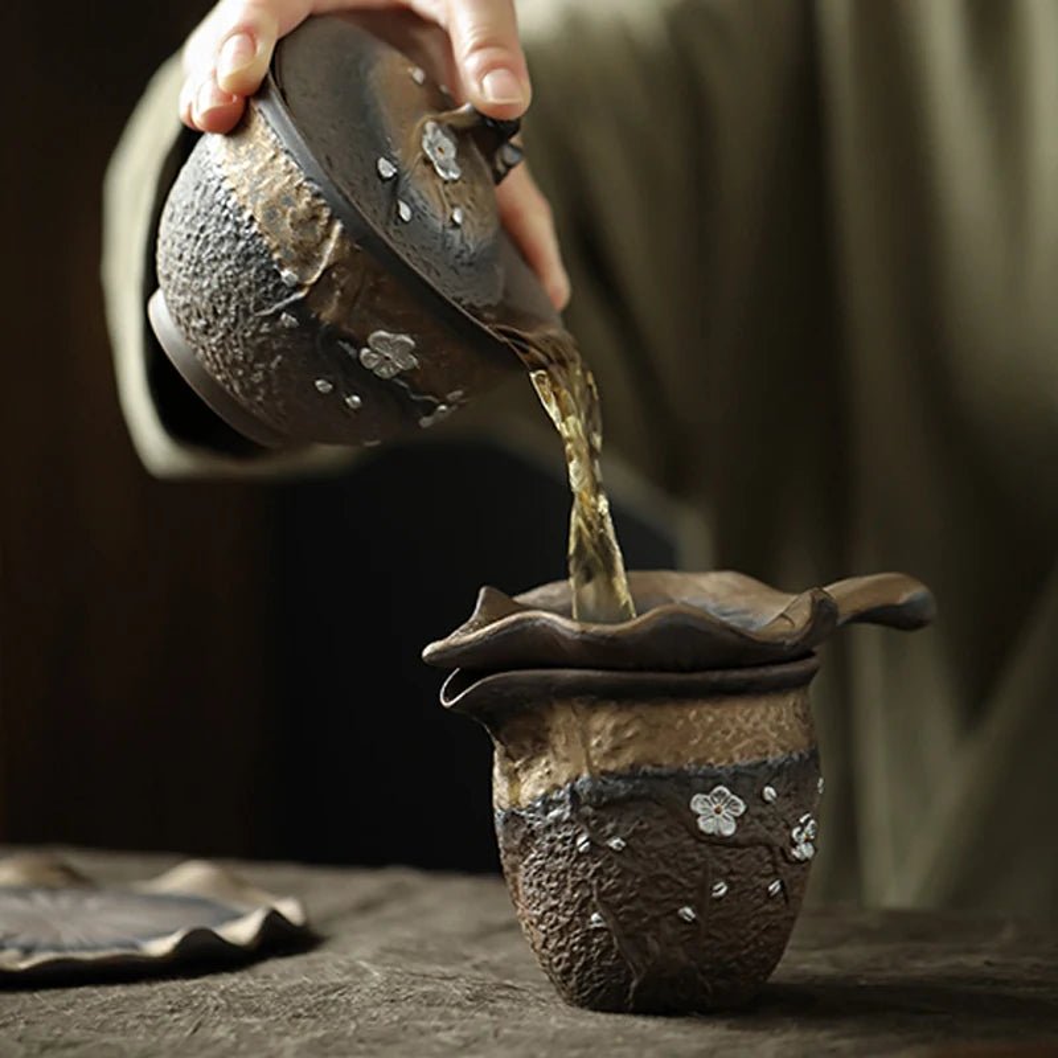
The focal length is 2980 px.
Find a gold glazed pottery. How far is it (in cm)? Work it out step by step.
Pixel: (659, 774)
Edges: (611, 1008), (698, 575)
Size in the image = sqrt((698 - 611)^2 + (1008 - 575)^2) = 442 px
True size: about 10.0 cm
Distance from the camera = focal length * true size / size in the image = 2980 * 10.0 / 442 = 67.4 cm
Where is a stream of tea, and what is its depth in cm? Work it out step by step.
Pixel: (582, 472)
Edges: (550, 332), (611, 620)
Size in the image = sqrt((611 - 550)^2 + (620 - 332)^2) = 294 px
True size: about 6.9 cm
Distance from the camera = focal length * true size / size in the image = 2980 * 6.9 / 294 = 69.9 cm
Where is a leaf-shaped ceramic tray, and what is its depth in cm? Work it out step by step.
Pixel: (677, 622)
Edges: (423, 653), (931, 602)
Size in the image = sqrt((931 - 423)^2 + (653 - 602)^2) = 511 px
True size: about 11.4 cm
Distance from the camera = focal length * true size / size in the image = 2980 * 11.4 / 511 = 66.5 cm
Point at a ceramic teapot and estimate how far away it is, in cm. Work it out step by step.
Pixel: (344, 250)
Edges: (304, 441), (380, 40)
Size in the image = sqrt((380 - 304)^2 + (441 - 40)^2) = 408 px
True size: about 9.5 cm
Distance from the camera = focal length * true size / size in the image = 2980 * 9.5 / 408 = 69.4 cm
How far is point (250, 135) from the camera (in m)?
0.686
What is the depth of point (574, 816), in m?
0.671
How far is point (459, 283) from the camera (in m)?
0.693
